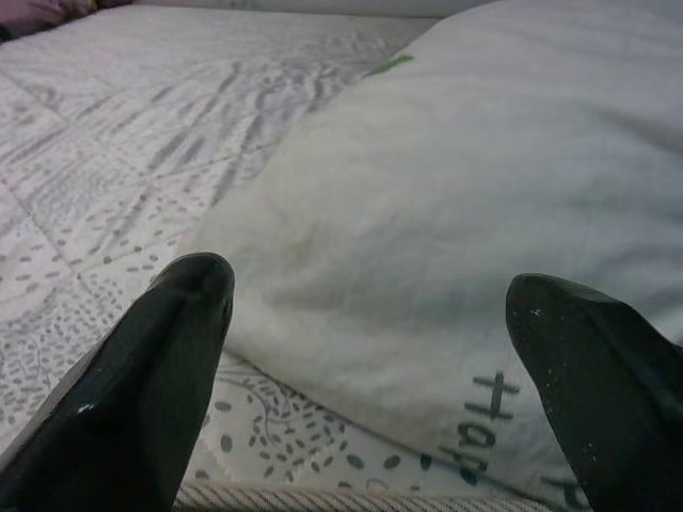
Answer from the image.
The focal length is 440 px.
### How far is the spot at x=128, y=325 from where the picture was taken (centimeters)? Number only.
6.8

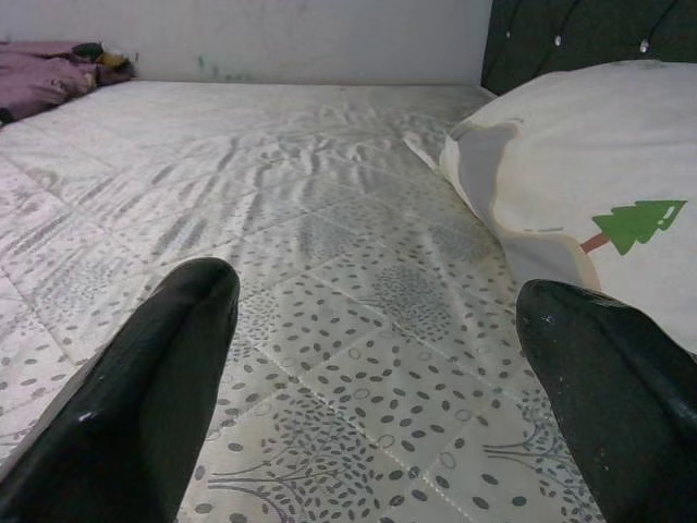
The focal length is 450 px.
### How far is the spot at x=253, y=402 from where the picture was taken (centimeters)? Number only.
28.2

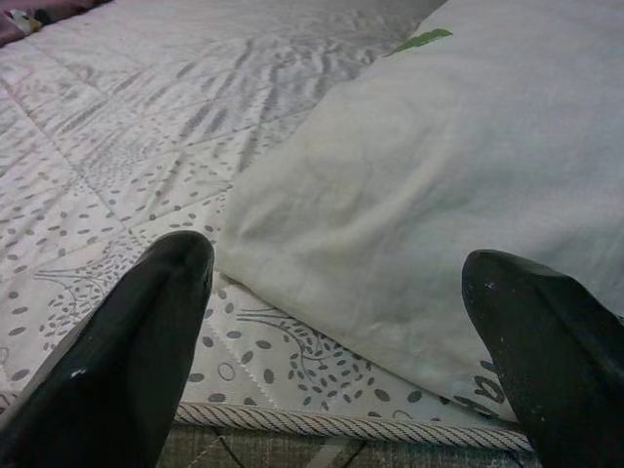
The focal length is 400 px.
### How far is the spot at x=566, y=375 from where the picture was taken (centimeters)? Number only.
6.5

